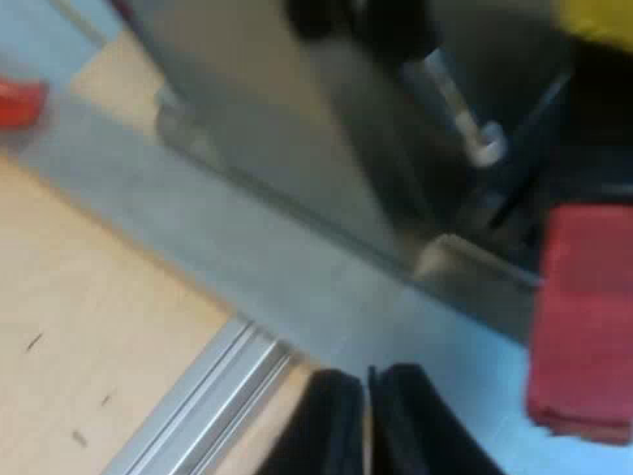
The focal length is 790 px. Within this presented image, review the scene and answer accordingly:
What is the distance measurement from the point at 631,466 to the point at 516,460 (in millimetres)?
39

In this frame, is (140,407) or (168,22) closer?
(168,22)

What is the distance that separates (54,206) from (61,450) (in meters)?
0.160

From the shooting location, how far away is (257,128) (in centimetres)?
32.0

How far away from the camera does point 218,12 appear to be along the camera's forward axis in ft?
0.857

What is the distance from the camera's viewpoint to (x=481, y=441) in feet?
0.292

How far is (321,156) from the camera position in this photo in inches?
11.74

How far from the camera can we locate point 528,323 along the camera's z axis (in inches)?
12.05

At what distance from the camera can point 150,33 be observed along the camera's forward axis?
31.6 cm

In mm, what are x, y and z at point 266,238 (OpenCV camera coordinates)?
(-23, 1, 370)

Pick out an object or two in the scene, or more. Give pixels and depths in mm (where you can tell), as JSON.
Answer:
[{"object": "wooden table", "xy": [31, 346], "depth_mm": 440}, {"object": "handle", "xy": [589, 318]}, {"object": "coffee machine", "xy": [305, 112], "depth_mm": 276}, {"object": "thin steam pipe", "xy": [461, 112], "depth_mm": 293}, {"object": "metal rail", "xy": [175, 424], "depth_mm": 365}]

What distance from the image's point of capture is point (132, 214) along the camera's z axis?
40.4 centimetres

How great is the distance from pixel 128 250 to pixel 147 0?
19.4cm

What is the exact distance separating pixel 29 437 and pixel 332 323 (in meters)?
0.182

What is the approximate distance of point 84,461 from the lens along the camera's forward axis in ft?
1.279

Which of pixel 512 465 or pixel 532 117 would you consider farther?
pixel 532 117

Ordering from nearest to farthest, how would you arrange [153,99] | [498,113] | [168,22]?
[168,22] < [498,113] < [153,99]

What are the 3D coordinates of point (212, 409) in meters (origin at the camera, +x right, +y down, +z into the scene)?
(-0.047, 0.079, 0.363)
